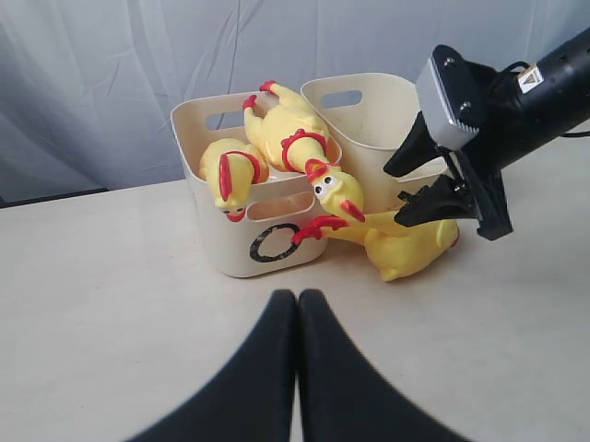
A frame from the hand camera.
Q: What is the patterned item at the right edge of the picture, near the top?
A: A gloved hand
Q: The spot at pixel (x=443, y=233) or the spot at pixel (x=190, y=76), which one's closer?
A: spot at pixel (x=443, y=233)
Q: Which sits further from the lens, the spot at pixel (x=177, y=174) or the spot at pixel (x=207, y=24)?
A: spot at pixel (x=177, y=174)
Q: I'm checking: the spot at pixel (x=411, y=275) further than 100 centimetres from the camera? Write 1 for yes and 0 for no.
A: 0
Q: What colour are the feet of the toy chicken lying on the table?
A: Red
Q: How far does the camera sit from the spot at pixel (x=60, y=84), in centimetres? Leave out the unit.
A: 77.4
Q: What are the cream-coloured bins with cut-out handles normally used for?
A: Storing or carrying things
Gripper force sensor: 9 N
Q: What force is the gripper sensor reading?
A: 9 N
